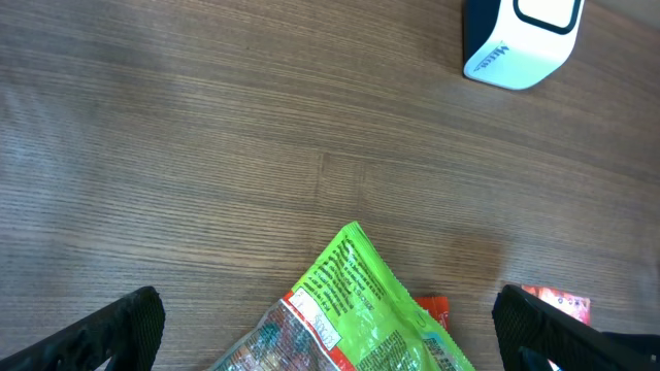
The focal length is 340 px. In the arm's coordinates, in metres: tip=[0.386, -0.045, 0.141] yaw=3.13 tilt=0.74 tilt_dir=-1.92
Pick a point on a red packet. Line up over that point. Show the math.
Red packet: pixel (434, 303)
Going straight down, the gripper lands at: (264, 281)
Offset right in the image: about 0.137 m
Offset up in the image: about -0.017 m
Image right, in the arm's axes = (cos(yaw), sin(yaw)) = (cos(3.13), sin(3.13)) = (-1.000, 0.012)
Image up, in the arm's axes = (-sin(yaw), cos(yaw)) = (-0.012, -1.000)
Move = offset right * image right + offset up * image up = 0.137 * (-1.000, 0.012) + (-0.017) * (-0.012, -1.000) = (-0.137, 0.019) m
Target = tip + move = (0.386, -0.045) + (-0.137, 0.019) = (0.249, -0.026) m
Length of the move = sqrt((-0.137)^2 + 0.019^2) = 0.138 m
Already lined up (within 0.02 m)? 0.138 >= 0.02, so no
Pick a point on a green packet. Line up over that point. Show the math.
Green packet: pixel (347, 324)
Going straight down, the gripper lands at: (264, 281)
Offset right in the image: about 0.054 m
Offset up in the image: about -0.026 m
Image right, in the arm's axes = (cos(yaw), sin(yaw)) = (cos(3.13), sin(3.13)) = (-1.000, 0.012)
Image up, in the arm's axes = (-sin(yaw), cos(yaw)) = (-0.012, -1.000)
Move = offset right * image right + offset up * image up = 0.054 * (-1.000, 0.012) + (-0.026) * (-0.012, -1.000) = (-0.054, 0.027) m
Target = tip + move = (0.386, -0.045) + (-0.054, 0.027) = (0.332, -0.018) m
Length of the move = sqrt((-0.054)^2 + 0.027^2) = 0.060 m
Already lined up (within 0.02 m)? 0.060 >= 0.02, so no
